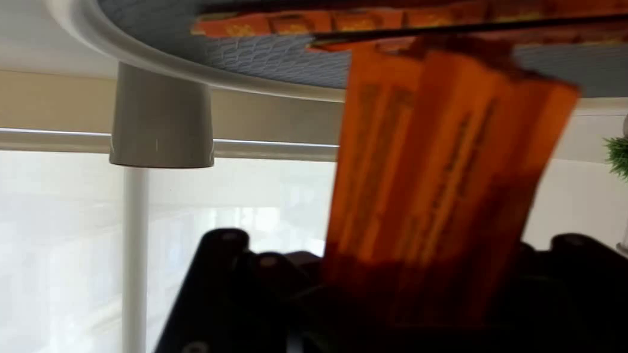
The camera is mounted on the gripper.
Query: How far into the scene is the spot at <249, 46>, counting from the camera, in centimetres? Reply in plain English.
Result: The spot at <249, 46> sits 25.5 centimetres from the camera.
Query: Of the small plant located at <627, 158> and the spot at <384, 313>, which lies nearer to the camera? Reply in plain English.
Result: The small plant located at <627, 158> and the spot at <384, 313> differ in depth, and the closer of them is the spot at <384, 313>.
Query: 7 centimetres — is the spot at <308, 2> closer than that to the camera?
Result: no
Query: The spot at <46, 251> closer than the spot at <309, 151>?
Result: yes
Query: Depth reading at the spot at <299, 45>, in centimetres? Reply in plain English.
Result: The spot at <299, 45> appears at a camera distance of 24.3 centimetres.
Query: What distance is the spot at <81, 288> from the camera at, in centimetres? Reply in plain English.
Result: The distance from the camera to the spot at <81, 288> is 94.7 centimetres.
